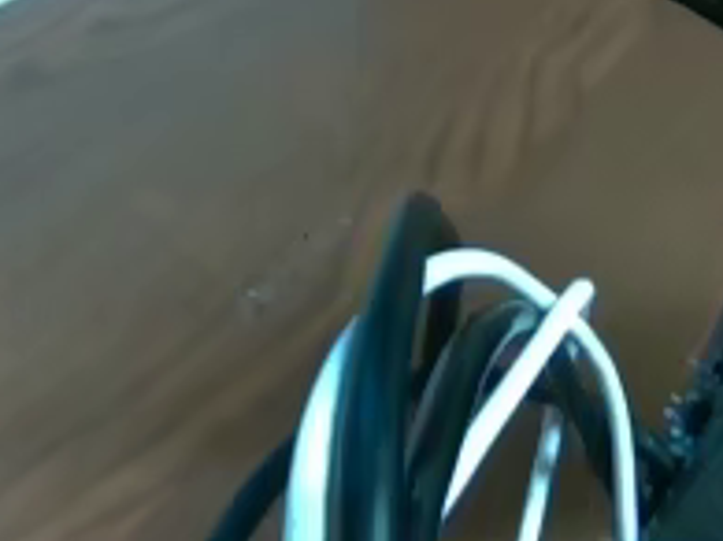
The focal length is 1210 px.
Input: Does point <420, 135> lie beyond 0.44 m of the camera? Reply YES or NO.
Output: YES
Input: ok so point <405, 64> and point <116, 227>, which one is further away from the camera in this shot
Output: point <405, 64>
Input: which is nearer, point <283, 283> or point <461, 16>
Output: point <283, 283>
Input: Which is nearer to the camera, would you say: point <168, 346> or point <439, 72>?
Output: point <168, 346>
